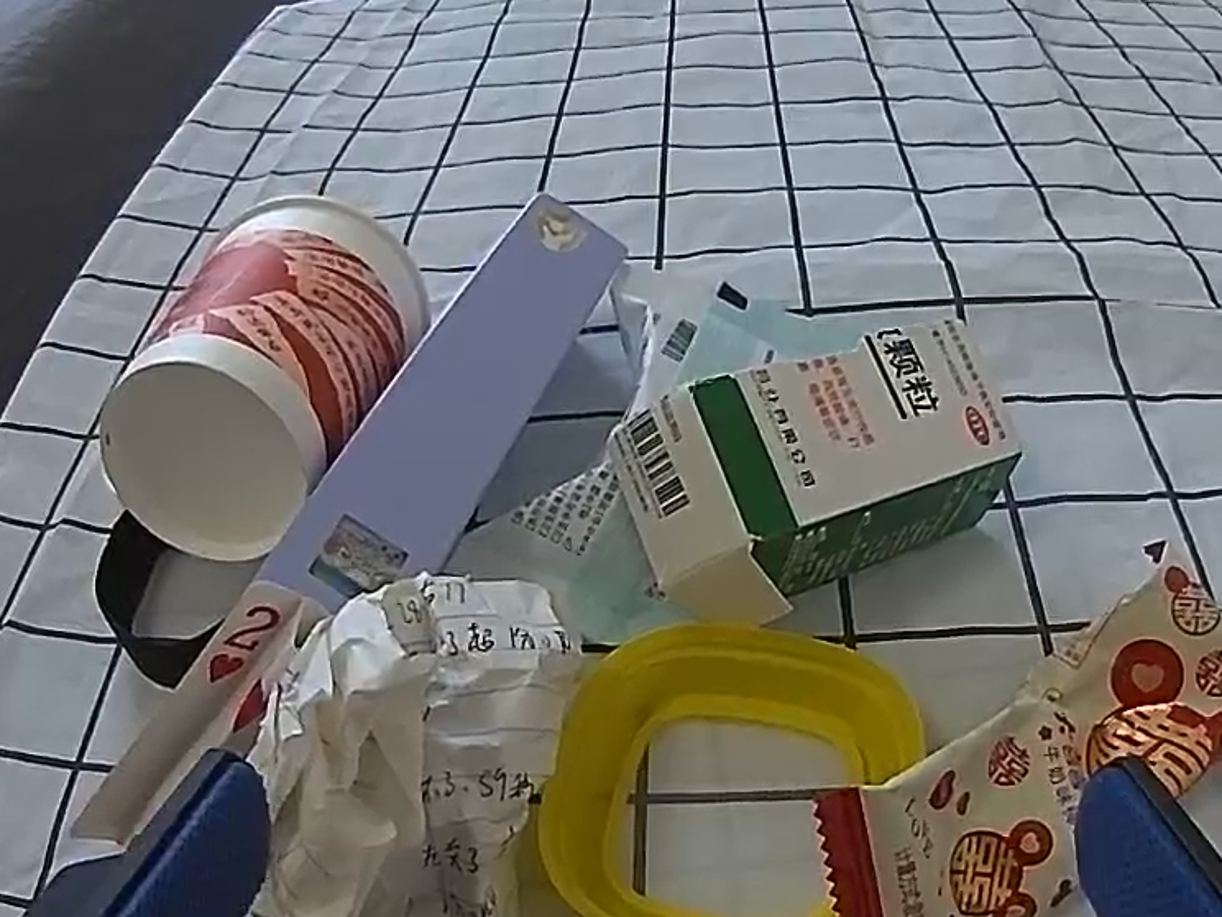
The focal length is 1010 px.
If a zoomed-in crop is centered on the red-and-white snack wrapper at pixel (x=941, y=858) and I want it on the paper cup instead, which way do I slide the crop, right or left?
Answer: Left
Viewing this photo the right way up, on which side of the paper cup does the red-and-white snack wrapper appear: left or right?
Answer: Right
If a waterline drawn on the image rose steadily from its bottom edge, which of the paper cup or the red-and-white snack wrapper would it reach last?
Answer: The paper cup
